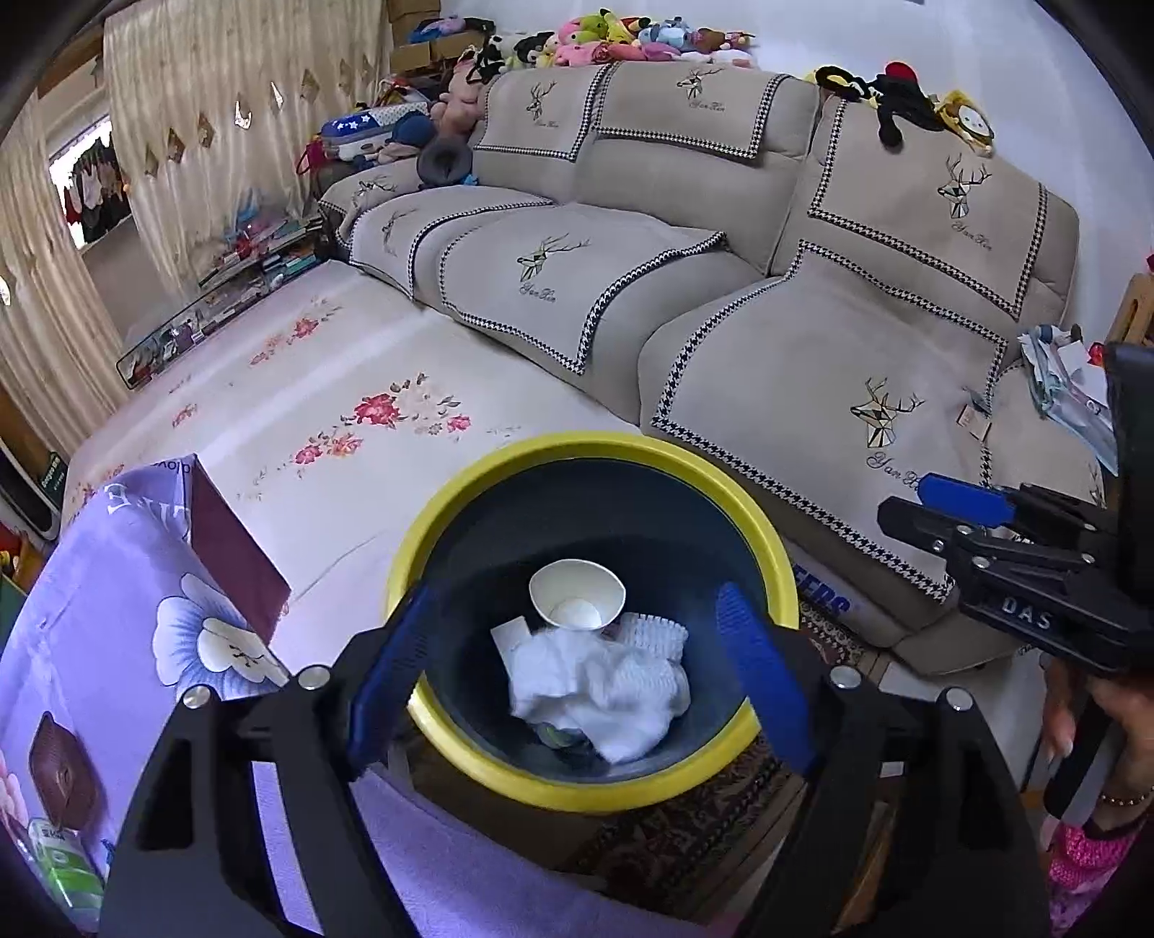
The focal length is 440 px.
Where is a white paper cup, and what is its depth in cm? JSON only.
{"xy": [577, 594], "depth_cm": 36.6}
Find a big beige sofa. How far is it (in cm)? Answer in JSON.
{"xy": [721, 216], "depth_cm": 100.0}
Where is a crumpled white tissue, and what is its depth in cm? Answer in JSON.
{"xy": [606, 685], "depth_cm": 31.7}
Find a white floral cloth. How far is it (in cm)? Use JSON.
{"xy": [346, 403], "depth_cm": 107.6}
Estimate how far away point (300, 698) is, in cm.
6.7
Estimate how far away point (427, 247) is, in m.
1.144
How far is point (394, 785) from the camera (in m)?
0.162
